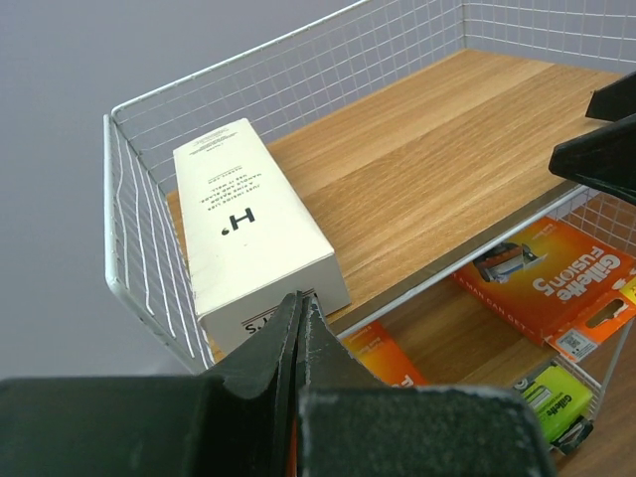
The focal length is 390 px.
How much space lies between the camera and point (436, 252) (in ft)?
0.567

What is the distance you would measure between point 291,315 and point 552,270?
272mm

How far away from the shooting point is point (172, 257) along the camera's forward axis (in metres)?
0.199

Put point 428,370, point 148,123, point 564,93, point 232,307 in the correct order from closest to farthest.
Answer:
point 232,307 < point 564,93 < point 148,123 < point 428,370

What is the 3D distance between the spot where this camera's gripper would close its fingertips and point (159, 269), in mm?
65

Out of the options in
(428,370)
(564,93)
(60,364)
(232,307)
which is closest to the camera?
(232,307)

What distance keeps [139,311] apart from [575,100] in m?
0.260

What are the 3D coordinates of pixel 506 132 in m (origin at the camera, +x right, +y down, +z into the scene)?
(0.107, -0.064, 0.227)

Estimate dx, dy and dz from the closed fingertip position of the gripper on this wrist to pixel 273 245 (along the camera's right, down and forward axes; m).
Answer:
(-0.012, -0.023, 0.005)

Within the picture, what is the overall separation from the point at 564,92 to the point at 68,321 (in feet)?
1.575

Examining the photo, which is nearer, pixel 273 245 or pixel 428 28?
pixel 273 245

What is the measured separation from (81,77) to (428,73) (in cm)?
28.2

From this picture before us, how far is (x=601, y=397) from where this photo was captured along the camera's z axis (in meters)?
0.422

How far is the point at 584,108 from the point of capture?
0.222m

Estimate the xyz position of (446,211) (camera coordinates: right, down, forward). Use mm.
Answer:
(60, -15, 191)

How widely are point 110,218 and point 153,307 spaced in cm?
3.8

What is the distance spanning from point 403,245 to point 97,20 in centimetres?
29.3

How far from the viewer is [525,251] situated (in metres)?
0.332

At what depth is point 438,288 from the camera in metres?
0.359

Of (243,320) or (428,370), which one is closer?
(243,320)

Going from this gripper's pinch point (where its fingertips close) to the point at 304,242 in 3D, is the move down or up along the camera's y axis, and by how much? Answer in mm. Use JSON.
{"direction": "up", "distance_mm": 24}

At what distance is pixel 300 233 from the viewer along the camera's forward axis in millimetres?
156

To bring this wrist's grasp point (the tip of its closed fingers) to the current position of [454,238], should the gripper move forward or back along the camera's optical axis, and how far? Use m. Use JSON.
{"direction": "forward", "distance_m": 0.028}

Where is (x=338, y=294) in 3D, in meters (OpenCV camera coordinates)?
(0.006, 0.021, 0.157)

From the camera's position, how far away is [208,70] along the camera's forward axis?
0.869 feet

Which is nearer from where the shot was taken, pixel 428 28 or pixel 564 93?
pixel 564 93

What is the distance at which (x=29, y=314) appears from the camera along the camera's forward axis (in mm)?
376
